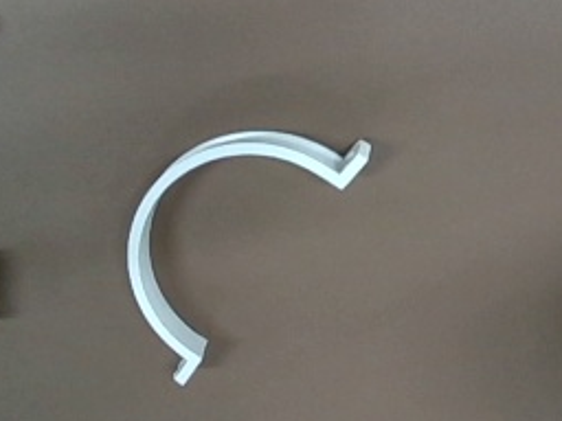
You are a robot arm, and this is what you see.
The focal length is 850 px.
### If you stretched a string from the point at (297, 189) straight to the point at (124, 165), how long would it be, in cm?
roughly 10.8 centimeters

### How much distance lies between the point at (442, 362) and the point at (277, 382), point to point, in cm?
roughly 11.1 centimeters

### I'd like to know the distance between the point at (3, 358) and the point at (225, 343). Report lengths in cm.
roughly 15.2 centimeters

### What distance is the point at (3, 358) from the camera at, in cm?
roughly 59.3 centimeters

### How far away does the point at (225, 343) sit from the point where this was shot, in cm?
roughly 57.1 centimeters

### How far is the point at (124, 165) from me, looking through this camera, in cm?
roughly 53.2 centimeters

### What's the distance from my viewpoint to the point at (277, 382), in cm?
roughly 57.8 centimeters

